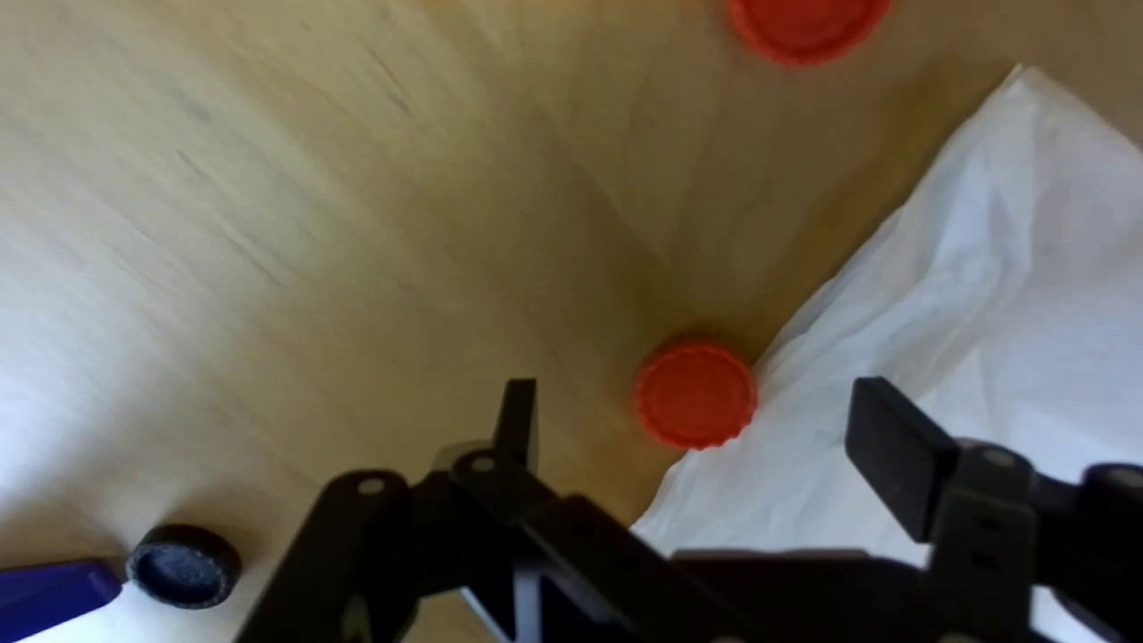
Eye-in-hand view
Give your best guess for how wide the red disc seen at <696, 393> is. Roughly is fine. The physical width of the red disc seen at <696, 393> comes out to 0.03 m.
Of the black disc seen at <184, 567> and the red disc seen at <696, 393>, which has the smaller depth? Of the black disc seen at <184, 567> and the red disc seen at <696, 393>, nearest the camera position is the red disc.
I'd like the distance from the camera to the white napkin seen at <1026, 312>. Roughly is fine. From the lens, the white napkin seen at <1026, 312> is about 0.17 m away.
